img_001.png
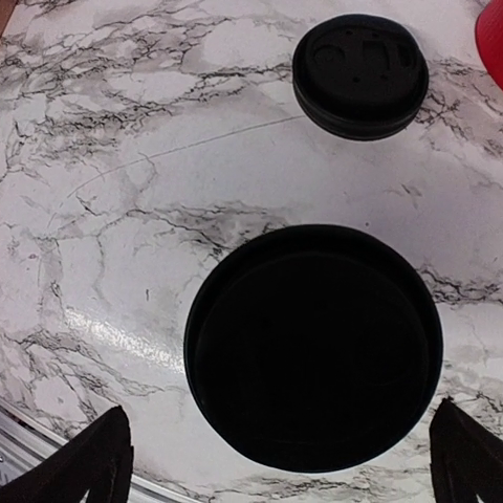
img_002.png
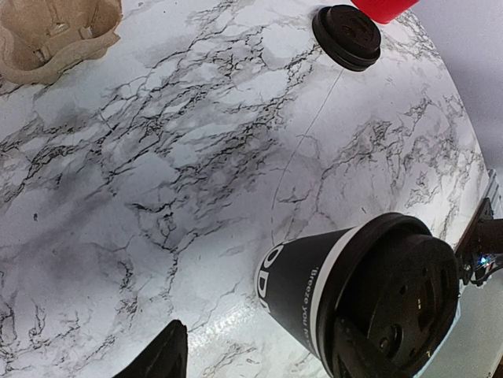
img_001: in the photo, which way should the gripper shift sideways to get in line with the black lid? Right.
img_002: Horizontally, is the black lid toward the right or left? Right.
